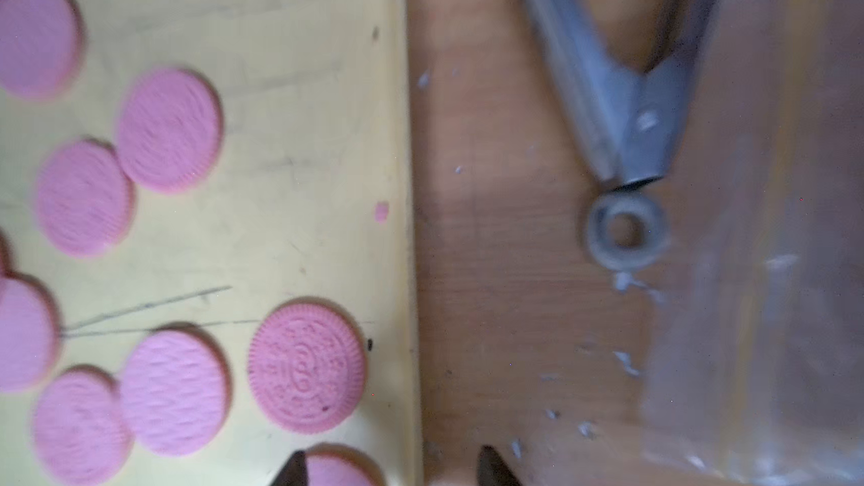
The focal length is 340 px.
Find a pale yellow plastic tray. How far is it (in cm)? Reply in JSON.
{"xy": [296, 41], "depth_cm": 12.3}
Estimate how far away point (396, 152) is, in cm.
11.8
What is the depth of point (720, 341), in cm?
10.4
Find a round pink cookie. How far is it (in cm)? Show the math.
Pixel: (306, 362)
Edge pixels: (248, 368), (364, 368)
Size in pixels = 364 − 248 = 116 px
True size ≈ 4.3 cm
Distance = focal length × true size ÷ size in pixels = 340 × 4.3 ÷ 116 = 12.6 cm
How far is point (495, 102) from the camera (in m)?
0.114
